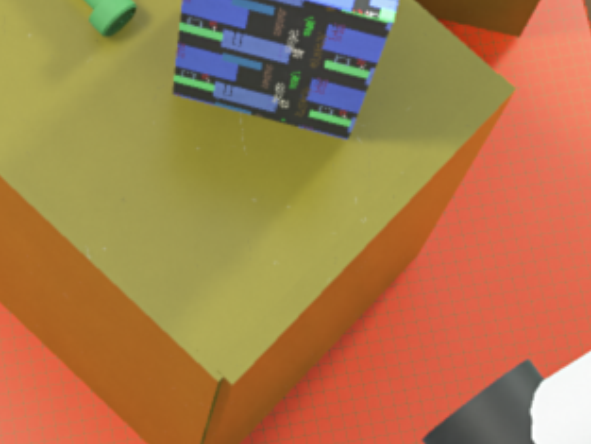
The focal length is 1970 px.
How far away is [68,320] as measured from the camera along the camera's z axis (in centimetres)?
111.9

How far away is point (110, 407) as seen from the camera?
1249 mm

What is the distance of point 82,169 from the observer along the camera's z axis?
3.142 feet

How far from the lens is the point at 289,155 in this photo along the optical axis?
3.181 feet

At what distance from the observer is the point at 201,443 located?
110.2cm

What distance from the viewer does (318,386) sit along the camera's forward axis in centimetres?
127.0

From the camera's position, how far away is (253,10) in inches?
33.33

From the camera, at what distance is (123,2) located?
96.0 centimetres
